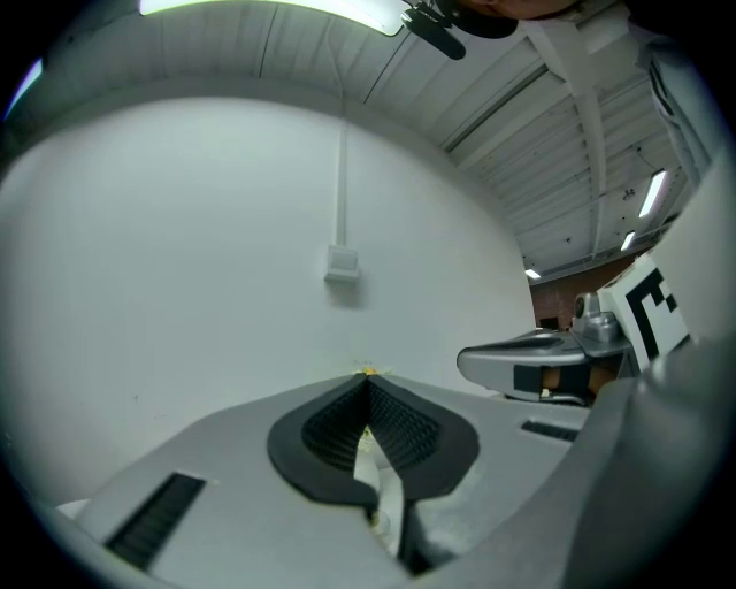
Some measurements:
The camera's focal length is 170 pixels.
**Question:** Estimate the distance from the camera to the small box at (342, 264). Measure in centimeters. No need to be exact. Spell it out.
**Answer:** forty-three centimetres

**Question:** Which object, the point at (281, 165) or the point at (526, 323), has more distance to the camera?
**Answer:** the point at (526, 323)

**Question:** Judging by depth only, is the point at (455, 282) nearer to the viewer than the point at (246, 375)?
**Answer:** no

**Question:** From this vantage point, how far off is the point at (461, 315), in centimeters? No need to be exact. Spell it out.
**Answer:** seventy centimetres

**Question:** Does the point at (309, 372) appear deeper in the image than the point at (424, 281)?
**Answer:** no

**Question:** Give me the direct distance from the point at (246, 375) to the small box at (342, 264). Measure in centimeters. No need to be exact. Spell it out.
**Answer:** thirty-five centimetres

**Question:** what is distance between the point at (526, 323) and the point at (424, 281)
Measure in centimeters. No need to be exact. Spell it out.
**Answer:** one hundred twenty-eight centimetres

